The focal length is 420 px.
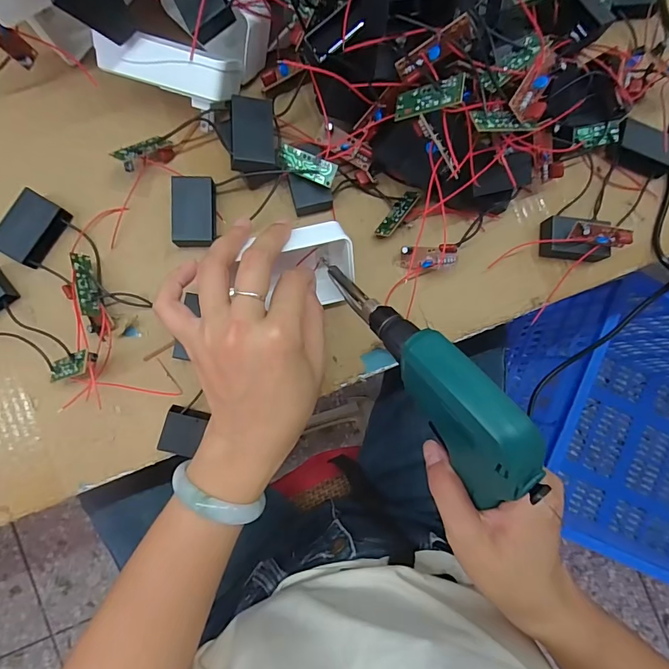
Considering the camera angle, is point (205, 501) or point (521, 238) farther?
point (521, 238)

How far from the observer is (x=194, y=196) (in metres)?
0.303

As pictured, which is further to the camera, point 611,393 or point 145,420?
point 611,393

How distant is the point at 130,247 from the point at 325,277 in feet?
0.482

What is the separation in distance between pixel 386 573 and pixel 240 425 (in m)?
0.183

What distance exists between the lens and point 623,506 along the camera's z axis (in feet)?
3.579

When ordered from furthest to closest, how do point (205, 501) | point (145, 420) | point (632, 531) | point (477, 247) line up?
point (632, 531) → point (477, 247) → point (145, 420) → point (205, 501)

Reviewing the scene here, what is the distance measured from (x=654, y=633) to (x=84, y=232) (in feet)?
4.947

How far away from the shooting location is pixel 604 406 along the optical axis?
3.627ft

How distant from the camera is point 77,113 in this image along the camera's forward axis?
32.0cm

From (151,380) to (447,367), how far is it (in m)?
0.211

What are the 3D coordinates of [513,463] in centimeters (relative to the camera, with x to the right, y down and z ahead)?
(8.7, 6.3, 20.4)

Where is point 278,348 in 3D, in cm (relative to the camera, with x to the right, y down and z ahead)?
(-3.0, 0.7, 22.9)

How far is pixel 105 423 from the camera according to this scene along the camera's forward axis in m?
0.302

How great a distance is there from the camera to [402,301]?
1.067 ft

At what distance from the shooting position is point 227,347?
229mm

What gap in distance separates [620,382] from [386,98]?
114.3 centimetres

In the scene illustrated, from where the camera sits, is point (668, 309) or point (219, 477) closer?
point (219, 477)

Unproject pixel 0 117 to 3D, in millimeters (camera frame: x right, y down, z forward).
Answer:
(-249, -162, 314)

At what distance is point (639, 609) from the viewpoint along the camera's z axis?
3.522 feet

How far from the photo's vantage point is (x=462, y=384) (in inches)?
8.42

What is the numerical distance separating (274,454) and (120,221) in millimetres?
206

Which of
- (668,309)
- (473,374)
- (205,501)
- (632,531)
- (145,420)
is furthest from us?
(632,531)
